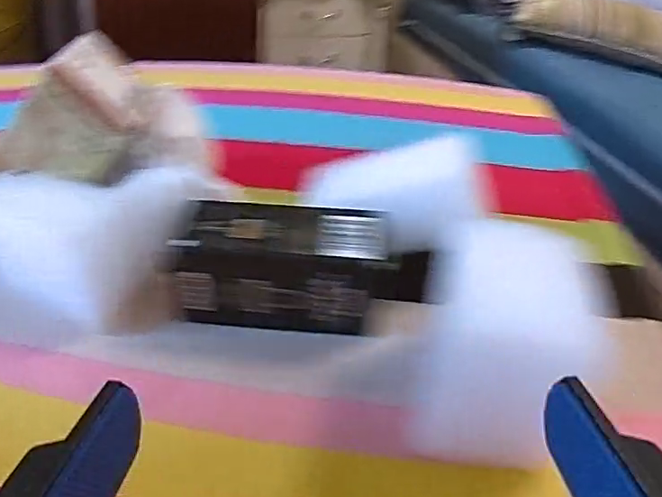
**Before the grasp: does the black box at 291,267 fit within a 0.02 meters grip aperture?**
no

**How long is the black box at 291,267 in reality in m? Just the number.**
0.087

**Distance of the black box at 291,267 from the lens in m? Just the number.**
0.209

